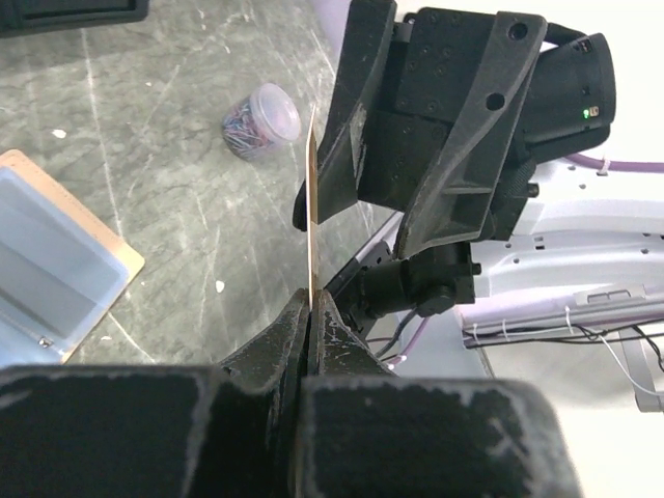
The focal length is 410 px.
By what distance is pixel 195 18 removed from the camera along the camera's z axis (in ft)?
1.34

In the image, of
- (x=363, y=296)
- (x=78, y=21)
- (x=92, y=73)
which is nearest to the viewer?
(x=78, y=21)

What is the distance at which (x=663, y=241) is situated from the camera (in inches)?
14.08

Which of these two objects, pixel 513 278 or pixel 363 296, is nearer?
pixel 513 278

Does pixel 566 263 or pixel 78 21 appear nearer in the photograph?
pixel 78 21

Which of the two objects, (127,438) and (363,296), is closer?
(127,438)

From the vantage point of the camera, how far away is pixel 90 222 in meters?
0.27

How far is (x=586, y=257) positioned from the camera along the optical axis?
0.38 meters

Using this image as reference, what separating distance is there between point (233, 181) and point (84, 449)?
381 millimetres

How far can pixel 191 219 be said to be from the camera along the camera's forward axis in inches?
13.41

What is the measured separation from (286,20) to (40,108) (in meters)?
0.39

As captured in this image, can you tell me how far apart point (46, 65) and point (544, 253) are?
439 mm

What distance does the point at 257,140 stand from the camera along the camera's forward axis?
0.39 meters

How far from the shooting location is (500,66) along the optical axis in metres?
0.17

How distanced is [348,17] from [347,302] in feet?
1.09

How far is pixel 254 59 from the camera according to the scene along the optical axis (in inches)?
18.59

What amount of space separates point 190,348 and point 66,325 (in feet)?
0.29

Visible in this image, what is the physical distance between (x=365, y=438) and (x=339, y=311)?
0.44 m

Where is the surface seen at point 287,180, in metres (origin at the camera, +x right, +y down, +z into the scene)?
(-0.049, -0.082, 0.464)

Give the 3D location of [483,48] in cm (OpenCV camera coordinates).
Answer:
(6.7, -8.9, 17.6)

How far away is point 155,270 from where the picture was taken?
30.3 centimetres

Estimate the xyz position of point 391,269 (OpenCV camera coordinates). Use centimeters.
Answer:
(7.2, 2.1, 48.4)

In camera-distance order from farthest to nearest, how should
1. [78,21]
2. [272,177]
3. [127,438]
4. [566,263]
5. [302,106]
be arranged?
[302,106]
[272,177]
[566,263]
[78,21]
[127,438]
